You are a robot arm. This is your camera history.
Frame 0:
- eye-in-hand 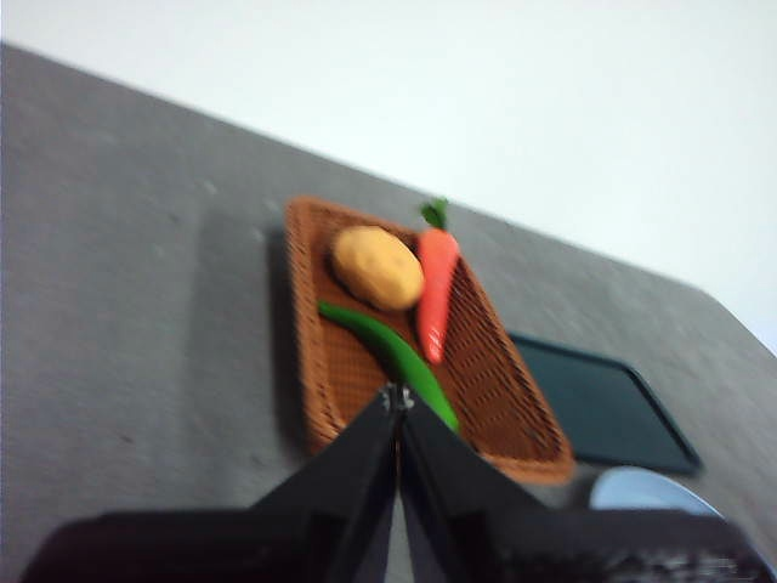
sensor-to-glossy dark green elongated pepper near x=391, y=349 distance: 0.434m
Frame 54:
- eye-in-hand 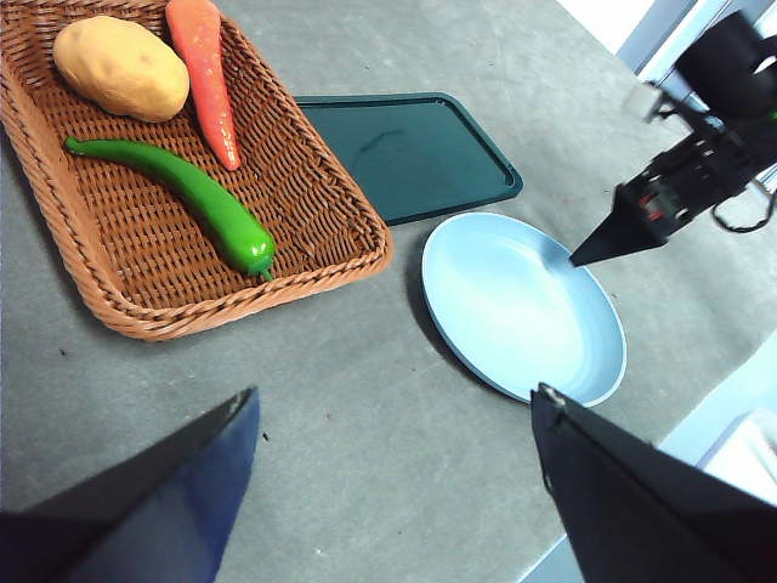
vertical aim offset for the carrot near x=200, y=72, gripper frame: up 0.081m
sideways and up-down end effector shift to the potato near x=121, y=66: left 0.193m and up 0.083m
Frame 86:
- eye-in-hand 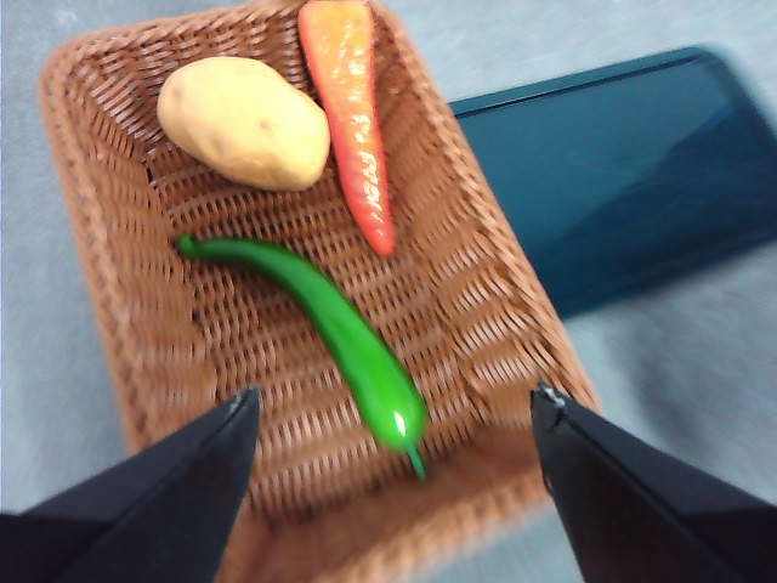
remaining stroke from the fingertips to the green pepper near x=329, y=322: 0.140m
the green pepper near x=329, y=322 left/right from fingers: left 0.034m
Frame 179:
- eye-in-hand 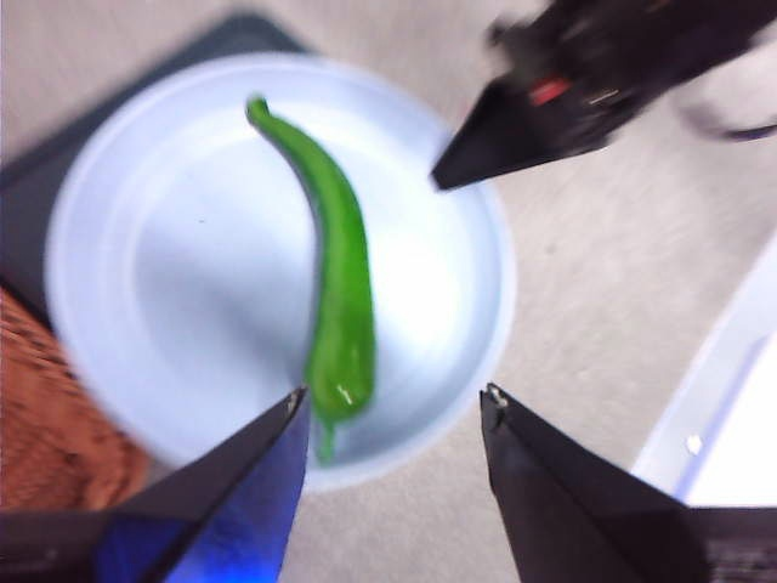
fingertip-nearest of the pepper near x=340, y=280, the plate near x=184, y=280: the pepper
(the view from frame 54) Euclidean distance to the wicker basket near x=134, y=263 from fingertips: 0.281m
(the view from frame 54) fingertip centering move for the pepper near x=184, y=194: left 0.147m and up 0.001m
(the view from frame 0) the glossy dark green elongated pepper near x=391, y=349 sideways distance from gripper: left 0.005m
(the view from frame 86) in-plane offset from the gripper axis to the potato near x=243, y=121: left 0.080m and up 0.055m
